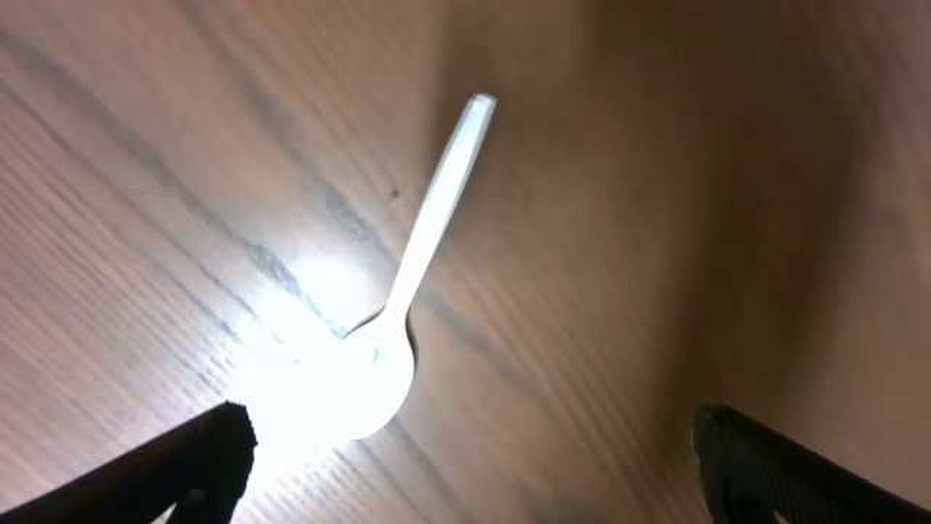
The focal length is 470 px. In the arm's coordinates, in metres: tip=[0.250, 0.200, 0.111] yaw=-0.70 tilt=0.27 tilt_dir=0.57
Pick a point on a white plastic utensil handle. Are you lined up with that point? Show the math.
White plastic utensil handle: at (463, 146)
Where the gripper would land: (445, 283)
Error right in the picture ≈ 0.007 m
Error up in the picture ≈ 0.061 m
Picture right, in the arm's axes = (cos(yaw), sin(yaw)) = (cos(-0.70), sin(-0.70)) = (0.765, -0.644)
Picture up, in the arm's axes = (-sin(yaw), cos(yaw)) = (0.644, 0.765)
Move = error right × picture right + error up × picture up = 0.007 × (0.765, -0.644) + 0.061 × (0.644, 0.765) = (0.045, 0.042) m
Goal = tip + move = (0.250, 0.200) + (0.045, 0.042) = (0.295, 0.242) m
Length of the move = √(0.045² + 0.042²) = 0.062 m
Lined up (within 0.02 m)? 0.062 ≥ 0.02, so no
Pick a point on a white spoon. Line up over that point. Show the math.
White spoon: at (380, 341)
Where the gripper would land: (445, 283)
Error right in the picture ≈ -0.031 m
Error up in the picture ≈ -0.026 m
Picture right, in the arm's axes = (cos(yaw), sin(yaw)) = (cos(-0.70), sin(-0.70)) = (0.765, -0.644)
Picture up, in the arm's axes = (-sin(yaw), cos(yaw)) = (0.644, 0.765)
Move = error right × picture right + error up × picture up = -0.031 × (0.765, -0.644) + (-0.026) × (0.644, 0.765) = (-0.040, 0.000) m
Goal = tip + move = (0.250, 0.200) + (-0.040, 0.000) = (0.210, 0.200) m
Length of the move = √((-0.040)² + 0.000²) = 0.040 m
Lined up already (within 0.02 m)? 0.040 ≥ 0.02, so no
